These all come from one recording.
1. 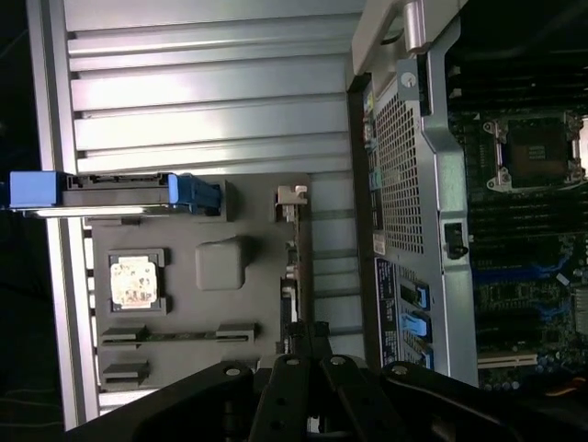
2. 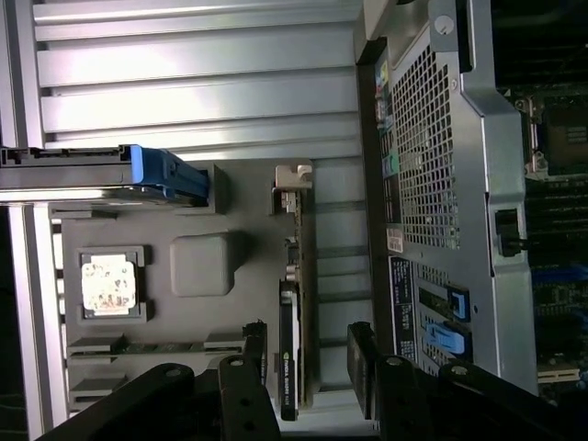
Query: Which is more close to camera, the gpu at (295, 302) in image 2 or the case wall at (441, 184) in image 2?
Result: case wall
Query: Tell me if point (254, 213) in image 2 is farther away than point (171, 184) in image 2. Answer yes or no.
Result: yes
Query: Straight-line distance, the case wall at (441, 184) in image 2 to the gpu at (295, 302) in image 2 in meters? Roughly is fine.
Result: 0.12
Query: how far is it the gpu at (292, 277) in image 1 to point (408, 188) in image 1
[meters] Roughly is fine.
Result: 0.12
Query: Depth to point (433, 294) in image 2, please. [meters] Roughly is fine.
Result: 0.27
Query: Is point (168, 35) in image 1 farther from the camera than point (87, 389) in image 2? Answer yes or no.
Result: yes
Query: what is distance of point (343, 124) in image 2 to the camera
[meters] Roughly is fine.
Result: 0.32
